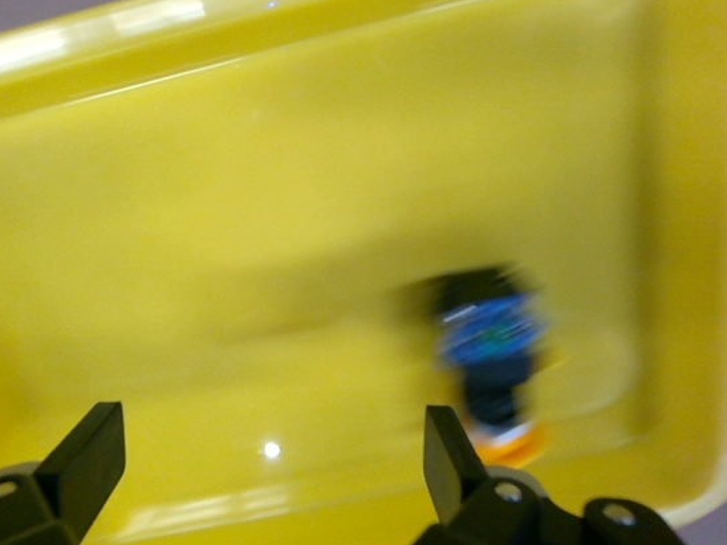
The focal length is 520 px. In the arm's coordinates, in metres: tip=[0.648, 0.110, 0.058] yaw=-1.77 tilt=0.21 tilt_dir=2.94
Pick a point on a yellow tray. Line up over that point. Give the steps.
Yellow tray: pixel (179, 202)
Going straight down, the gripper lands at: (287, 323)
Offset right in the picture ≈ -0.041 m
Offset up in the picture ≈ 0.055 m
Picture right, in the arm's axes = (cos(yaw), sin(yaw)) = (cos(-1.77), sin(-1.77)) = (-0.198, -0.980)
Picture up, in the arm's axes = (-sin(yaw), cos(yaw)) = (0.980, -0.198)
Move = offset right × picture right + offset up × picture up = -0.041 × (-0.198, -0.980) + 0.055 × (0.980, -0.198) = (0.062, 0.029) m
Goal = tip + move = (0.648, 0.110) + (0.062, 0.029) = (0.710, 0.139) m
Distance to move = √(0.062² + 0.029²) = 0.068 m
Lined up before moving (within 0.02 m)? 0.068 ≥ 0.02, so no
